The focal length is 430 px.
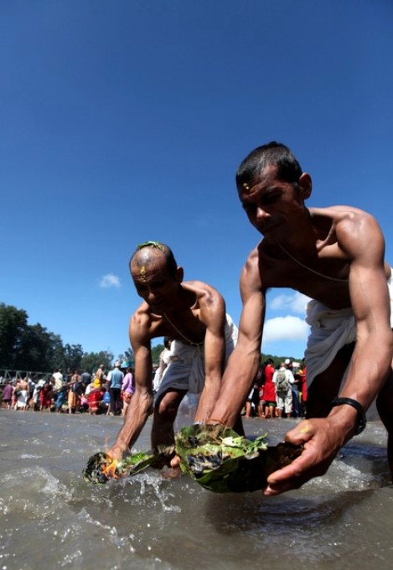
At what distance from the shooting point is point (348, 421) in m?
1.43

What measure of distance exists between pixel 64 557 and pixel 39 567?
0.07m

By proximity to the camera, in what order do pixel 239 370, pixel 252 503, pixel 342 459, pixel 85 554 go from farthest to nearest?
pixel 342 459 → pixel 239 370 → pixel 252 503 → pixel 85 554

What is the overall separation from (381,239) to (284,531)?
4.29ft

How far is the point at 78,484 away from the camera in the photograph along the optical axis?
215 centimetres

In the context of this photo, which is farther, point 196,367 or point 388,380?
point 196,367

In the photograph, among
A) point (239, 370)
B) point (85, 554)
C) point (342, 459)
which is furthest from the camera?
point (342, 459)

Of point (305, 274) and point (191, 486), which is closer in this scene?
point (191, 486)

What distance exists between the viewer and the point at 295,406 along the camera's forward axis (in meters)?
11.0

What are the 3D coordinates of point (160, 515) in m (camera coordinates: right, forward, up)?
(-0.14, 1.66, -0.88)

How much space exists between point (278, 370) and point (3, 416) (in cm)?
689

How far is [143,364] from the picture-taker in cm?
337

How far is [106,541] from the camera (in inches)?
50.4

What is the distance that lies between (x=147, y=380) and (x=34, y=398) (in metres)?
14.9

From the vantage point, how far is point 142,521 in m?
1.57

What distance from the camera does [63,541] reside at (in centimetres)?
131

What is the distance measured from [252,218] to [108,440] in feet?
12.8

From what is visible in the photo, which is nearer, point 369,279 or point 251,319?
point 369,279

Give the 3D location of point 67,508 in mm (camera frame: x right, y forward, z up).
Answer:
(-486, 1637, -840)

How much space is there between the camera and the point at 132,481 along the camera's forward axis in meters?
2.13

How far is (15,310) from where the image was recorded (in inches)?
3000

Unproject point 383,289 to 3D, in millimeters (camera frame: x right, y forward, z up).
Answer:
(795, 1850, -20)

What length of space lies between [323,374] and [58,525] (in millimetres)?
1942
